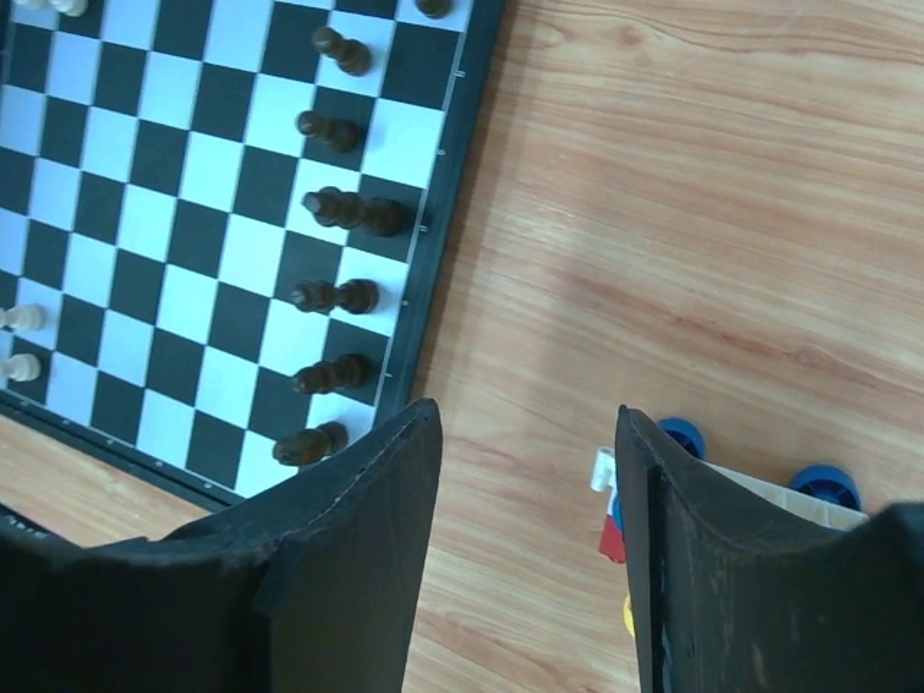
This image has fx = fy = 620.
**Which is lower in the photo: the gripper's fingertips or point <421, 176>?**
The gripper's fingertips.

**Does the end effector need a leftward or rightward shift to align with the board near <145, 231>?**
Left.

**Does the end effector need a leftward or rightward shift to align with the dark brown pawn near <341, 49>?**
Left.

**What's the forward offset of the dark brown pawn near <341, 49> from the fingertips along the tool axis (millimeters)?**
192 mm.

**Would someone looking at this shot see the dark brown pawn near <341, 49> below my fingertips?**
No.

